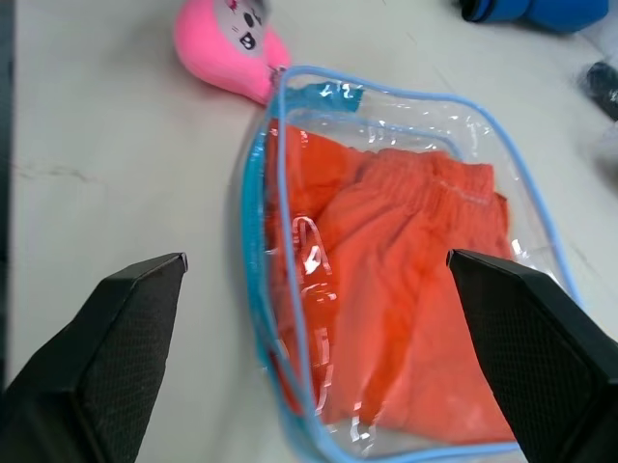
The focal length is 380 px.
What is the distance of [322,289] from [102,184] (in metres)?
0.14

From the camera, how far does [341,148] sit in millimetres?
257

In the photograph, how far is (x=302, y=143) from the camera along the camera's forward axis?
0.24 m

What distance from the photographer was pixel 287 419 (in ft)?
0.60

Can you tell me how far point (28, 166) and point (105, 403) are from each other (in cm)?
20.2

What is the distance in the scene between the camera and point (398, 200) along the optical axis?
0.803 ft

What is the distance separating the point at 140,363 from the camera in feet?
0.24

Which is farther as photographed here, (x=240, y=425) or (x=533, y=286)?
(x=240, y=425)

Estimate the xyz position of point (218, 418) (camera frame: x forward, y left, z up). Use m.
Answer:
(0.180, 0.040, -0.089)

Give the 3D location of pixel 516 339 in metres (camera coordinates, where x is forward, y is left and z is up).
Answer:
(0.073, -0.041, -0.021)

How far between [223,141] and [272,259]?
4.22 inches

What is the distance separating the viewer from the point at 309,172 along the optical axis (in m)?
0.24

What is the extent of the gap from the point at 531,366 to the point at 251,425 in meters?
0.15

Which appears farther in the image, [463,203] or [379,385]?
[463,203]

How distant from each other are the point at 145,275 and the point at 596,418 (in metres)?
0.08

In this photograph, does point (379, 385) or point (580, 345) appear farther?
point (379, 385)

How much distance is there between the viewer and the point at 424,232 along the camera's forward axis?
238 millimetres

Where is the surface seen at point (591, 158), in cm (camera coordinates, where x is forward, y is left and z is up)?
(41.4, -31.7, 8.0)

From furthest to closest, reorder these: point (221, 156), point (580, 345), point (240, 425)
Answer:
point (221, 156) > point (240, 425) > point (580, 345)

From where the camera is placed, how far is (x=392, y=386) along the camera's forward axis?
18.3cm

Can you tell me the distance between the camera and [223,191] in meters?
0.24

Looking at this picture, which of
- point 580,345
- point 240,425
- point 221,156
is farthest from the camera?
point 221,156

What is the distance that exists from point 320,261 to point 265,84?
0.14 m
